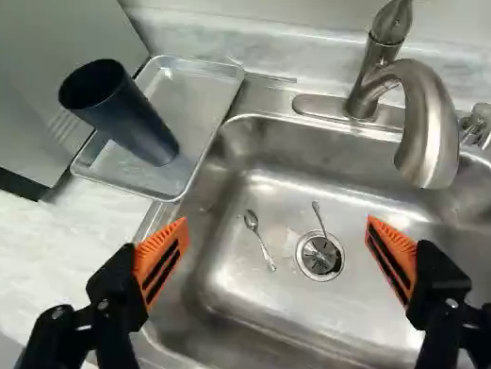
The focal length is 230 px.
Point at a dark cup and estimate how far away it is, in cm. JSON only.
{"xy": [126, 117], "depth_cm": 30.1}
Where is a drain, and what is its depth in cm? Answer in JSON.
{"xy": [320, 257], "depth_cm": 53.5}
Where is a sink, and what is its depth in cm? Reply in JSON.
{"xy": [234, 285], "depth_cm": 51.7}
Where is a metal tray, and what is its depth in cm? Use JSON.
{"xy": [212, 91], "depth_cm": 49.2}
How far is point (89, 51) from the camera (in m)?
0.39
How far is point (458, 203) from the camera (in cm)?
45.0
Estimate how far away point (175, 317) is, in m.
0.36
